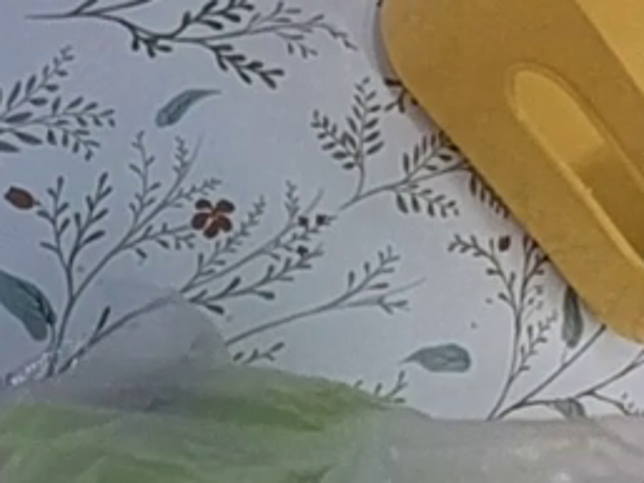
Pick the farther one: point (21, 251) or point (414, 296).
point (414, 296)
Tell me how far into the scene point (487, 88) sits, measured from the camera. Use mm.
approximately 259 millimetres
how far away is point (264, 113) from the camera in this shot
Use mm.
approximately 290 millimetres
